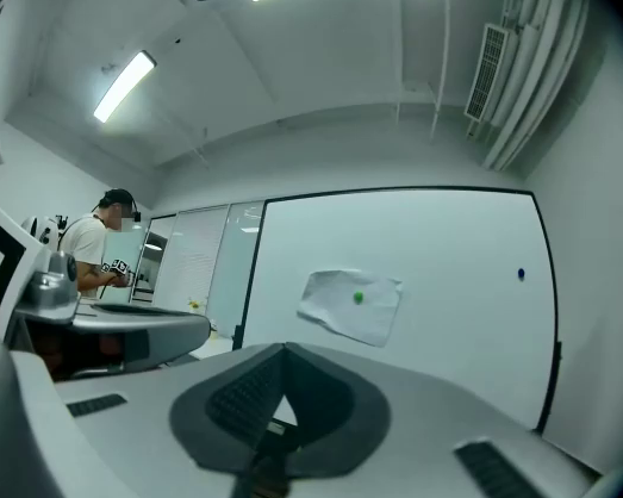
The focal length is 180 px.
(1) Seen from the camera, which is farther off, the spot at pixel (301,134) or the spot at pixel (397,267)?
Solution: The spot at pixel (301,134)
(2) In this picture, how far from the camera is the spot at pixel (417,363) in metres?
Solution: 0.44 m
(3) Please identify which of the spot at pixel (142,156) and the spot at pixel (440,256) is nearest the camera.
Solution: The spot at pixel (440,256)
(4) 1 m — is the spot at pixel (244,116) closer than that to the camera? (Y/N)
Solution: N
(5) From where this photo was taken, how far away is the spot at pixel (238,128) in metres?
Solution: 1.98 m
(6) How far is it from the spot at pixel (301,134) over to the spot at pixel (440,256) in metres?
Solution: 2.22 m
(7) Based on this photo, what's the distance between the spot at pixel (417,363) and the spot at pixel (244,116) in metres?
Solution: 2.63 m
